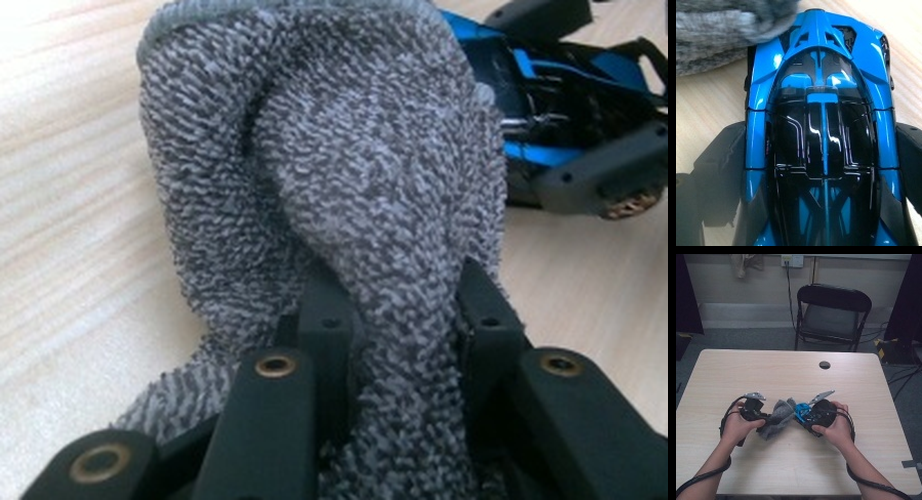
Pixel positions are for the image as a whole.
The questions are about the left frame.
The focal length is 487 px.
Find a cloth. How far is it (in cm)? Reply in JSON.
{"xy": [340, 193], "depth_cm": 8.3}
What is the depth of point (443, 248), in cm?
8.4
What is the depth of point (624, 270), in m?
0.21
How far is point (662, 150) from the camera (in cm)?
13.6
